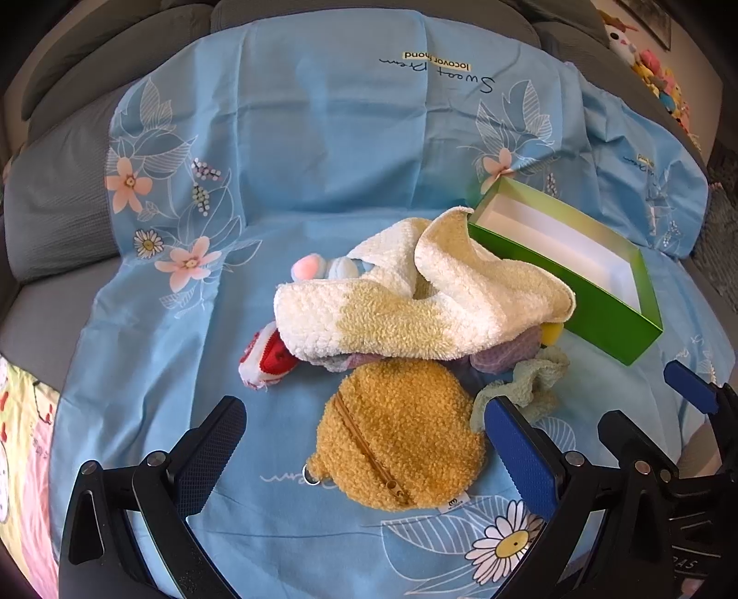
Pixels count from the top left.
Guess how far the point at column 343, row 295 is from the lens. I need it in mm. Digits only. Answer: 163
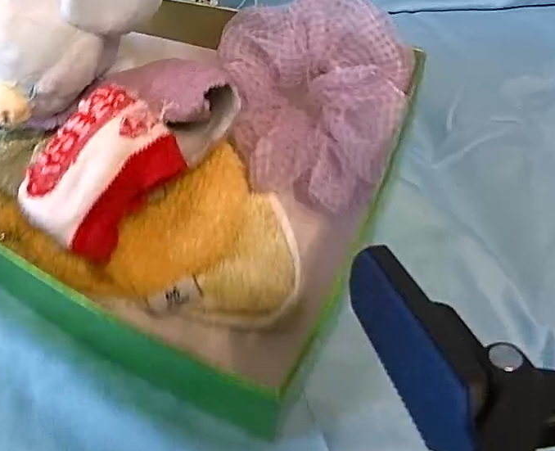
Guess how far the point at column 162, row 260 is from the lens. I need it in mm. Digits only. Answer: 218
